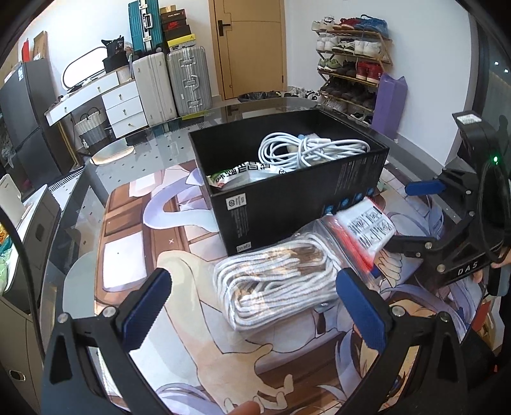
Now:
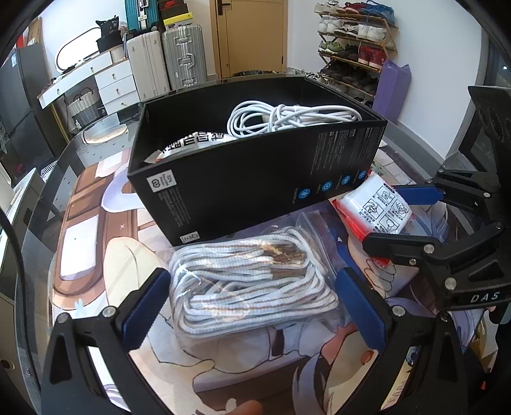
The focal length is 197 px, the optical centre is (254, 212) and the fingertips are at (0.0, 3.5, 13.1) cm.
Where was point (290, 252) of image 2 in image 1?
[311, 253]
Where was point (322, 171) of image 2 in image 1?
[342, 191]
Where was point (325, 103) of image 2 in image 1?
[341, 136]
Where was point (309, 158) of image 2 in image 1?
[335, 182]
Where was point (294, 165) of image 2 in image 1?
[324, 187]
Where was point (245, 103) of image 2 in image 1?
[272, 134]
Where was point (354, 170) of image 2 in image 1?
[365, 188]
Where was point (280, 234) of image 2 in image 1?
[302, 239]
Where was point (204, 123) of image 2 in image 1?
[239, 151]
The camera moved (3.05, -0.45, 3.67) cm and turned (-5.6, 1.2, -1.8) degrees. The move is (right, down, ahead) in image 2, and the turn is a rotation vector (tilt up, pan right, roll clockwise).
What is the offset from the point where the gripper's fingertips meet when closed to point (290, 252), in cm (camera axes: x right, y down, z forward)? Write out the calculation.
In image 1: (311, 253)
Lens distortion: too large to triangulate
Estimated depth ≈ 11.3 cm
Right of the camera = (x - centre x) * depth / focal length = (290 - 254) * 11.3 / 197 = 2.1 cm
Down from the camera = (y - centre y) * depth / focal length = (252 - 212) * 11.3 / 197 = 2.3 cm
Offset = (right, down, depth) - fingertips = (2.1, 2.3, 11.3) - (0.0, 3.5, 13.1) = (2.1, -1.2, -1.8) cm
If I closed now, would that point be between the fingertips? maybe
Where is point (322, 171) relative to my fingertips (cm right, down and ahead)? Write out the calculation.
In image 1: (342, 191)
Lens distortion: too large to triangulate
Estimated depth ≈ 12.8 cm
Right of the camera ≈ 4.7 cm
Down from the camera ≈ -2.8 cm
Offset = (right, down, depth) - fingertips = (4.7, -2.8, 12.8) - (0.0, 3.5, 13.1) = (4.7, -6.3, -0.3) cm
If I closed now, would that point be between the fingertips? no
